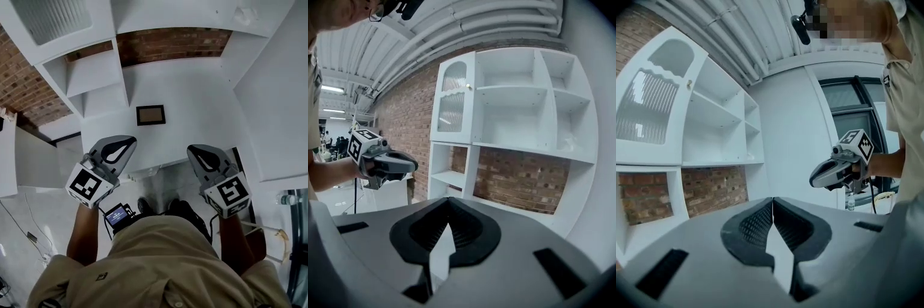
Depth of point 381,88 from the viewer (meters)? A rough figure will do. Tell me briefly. The scene depth at point 381,88 is 1.42 m.
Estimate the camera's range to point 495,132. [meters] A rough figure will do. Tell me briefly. The camera is separated from point 495,132 by 0.67 m.
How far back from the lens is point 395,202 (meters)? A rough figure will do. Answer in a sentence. The distance from the camera to point 395,202 comes out to 0.91 m.
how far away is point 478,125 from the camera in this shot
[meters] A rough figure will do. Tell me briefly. The photo places point 478,125 at a depth of 0.57 m.
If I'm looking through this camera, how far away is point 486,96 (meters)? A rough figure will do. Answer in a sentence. From where the picture was taken, point 486,96 is about 0.53 m away.
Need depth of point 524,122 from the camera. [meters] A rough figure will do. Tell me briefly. The distance between the lens and point 524,122 is 0.58 m.
